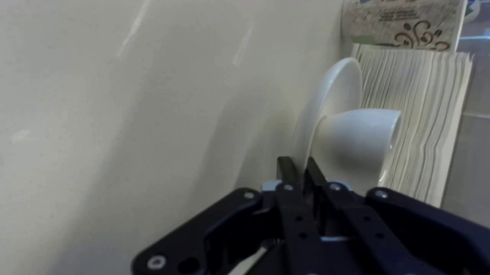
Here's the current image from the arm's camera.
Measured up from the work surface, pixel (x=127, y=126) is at 0.00 metres.
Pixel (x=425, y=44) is 0.09 metres above the work surface.
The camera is 0.12 metres above the work surface.
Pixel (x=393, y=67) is 0.05 metres above the work surface.
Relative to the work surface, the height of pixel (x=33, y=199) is 0.00 metres.
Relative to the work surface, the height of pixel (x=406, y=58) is 0.06 metres.
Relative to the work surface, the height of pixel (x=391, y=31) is 0.05 metres.
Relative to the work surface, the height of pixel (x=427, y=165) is 0.11 metres.
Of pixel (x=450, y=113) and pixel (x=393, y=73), pixel (x=450, y=113) is higher.
